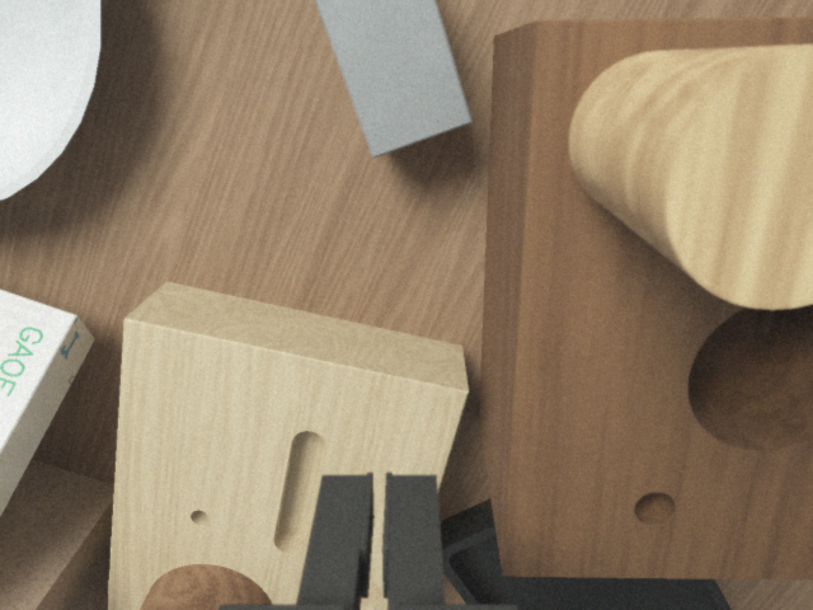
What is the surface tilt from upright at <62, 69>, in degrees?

53

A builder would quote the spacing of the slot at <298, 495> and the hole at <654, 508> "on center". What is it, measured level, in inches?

4.2

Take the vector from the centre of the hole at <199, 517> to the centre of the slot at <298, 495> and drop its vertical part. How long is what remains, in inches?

1.5

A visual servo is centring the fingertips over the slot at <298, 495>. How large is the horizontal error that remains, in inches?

2.2

